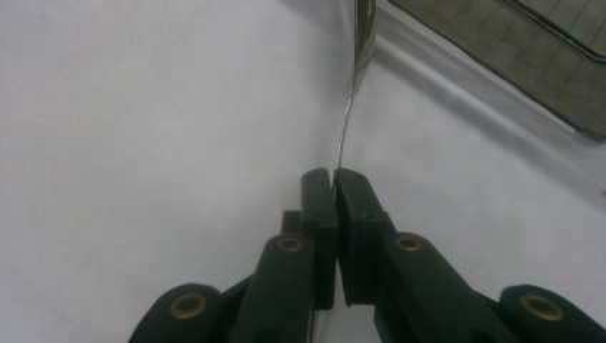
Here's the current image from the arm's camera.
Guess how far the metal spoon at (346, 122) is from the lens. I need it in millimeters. 125mm
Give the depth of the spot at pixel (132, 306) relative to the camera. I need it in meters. 0.114m
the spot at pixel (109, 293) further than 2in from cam yes
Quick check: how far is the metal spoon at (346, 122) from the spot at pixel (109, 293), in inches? 4.4in
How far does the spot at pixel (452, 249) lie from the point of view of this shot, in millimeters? 120mm
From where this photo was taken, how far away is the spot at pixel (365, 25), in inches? 4.9in
